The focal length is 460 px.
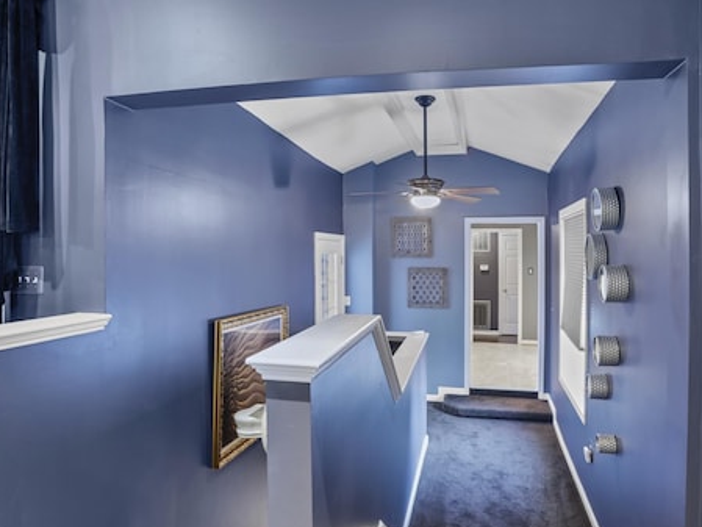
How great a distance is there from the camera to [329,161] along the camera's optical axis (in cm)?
525

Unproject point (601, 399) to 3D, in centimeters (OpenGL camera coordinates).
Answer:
(150, -81, -261)

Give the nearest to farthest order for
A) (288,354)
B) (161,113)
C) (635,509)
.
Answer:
(288,354) → (635,509) → (161,113)

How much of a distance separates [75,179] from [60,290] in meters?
0.48

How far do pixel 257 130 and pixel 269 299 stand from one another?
4.26ft

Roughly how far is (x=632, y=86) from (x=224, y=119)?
238cm

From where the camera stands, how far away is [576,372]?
373 centimetres

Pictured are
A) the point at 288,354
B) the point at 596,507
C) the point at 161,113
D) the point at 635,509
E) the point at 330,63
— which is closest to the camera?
the point at 288,354

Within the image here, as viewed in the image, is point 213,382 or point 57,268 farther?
point 213,382

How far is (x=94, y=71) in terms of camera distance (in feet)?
6.68

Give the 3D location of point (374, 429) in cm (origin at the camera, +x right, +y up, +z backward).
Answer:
(12, -80, -217)

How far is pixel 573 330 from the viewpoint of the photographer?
152 inches

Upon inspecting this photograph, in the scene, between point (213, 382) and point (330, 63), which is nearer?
point (330, 63)

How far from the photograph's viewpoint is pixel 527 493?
3615 millimetres

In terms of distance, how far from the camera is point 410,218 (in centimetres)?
597

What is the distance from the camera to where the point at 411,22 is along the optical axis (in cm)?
168

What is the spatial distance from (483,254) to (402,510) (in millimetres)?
6916

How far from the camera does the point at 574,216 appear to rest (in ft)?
12.4

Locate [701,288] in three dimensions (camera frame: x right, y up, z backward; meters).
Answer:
(1.19, -0.09, -1.48)

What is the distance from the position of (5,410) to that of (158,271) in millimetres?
935

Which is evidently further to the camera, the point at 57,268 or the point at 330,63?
the point at 57,268

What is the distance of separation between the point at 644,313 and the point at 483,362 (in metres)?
5.43

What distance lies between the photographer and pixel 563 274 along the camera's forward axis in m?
4.35
